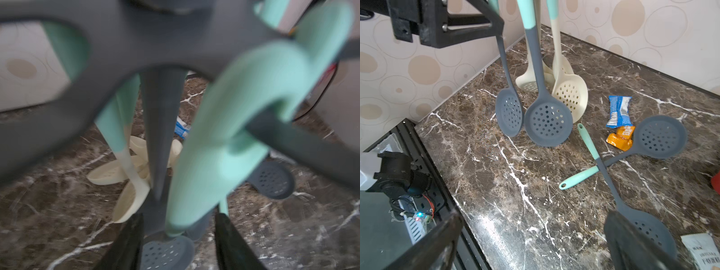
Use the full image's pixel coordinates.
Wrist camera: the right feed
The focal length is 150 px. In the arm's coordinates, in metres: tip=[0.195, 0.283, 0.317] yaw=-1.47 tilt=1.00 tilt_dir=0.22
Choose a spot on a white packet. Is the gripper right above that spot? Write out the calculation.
White packet: at (702, 252)
Going straight down, the gripper lands at: (557, 226)
Gap right in the picture ≈ 0.269 m
Gap up in the picture ≈ -0.038 m
Picture right, in the arm's axes = (cos(yaw), sin(yaw)) = (cos(-1.47), sin(-1.47)) = (0.101, -0.995)
Picture up, in the arm's axes = (-sin(yaw), cos(yaw)) = (0.995, 0.101)
Move = gap right × picture right + gap up × picture up = 0.269 × (0.101, -0.995) + (-0.038) × (0.995, 0.101) = (-0.011, -0.271) m
New position = tip + move = (0.195, 0.283) + (-0.011, -0.271) = (0.184, 0.012) m
Length of the move = √((-0.011)² + (-0.271)²) = 0.271 m
Lined up (within 0.02 m)? 0.271 ≥ 0.02, so no
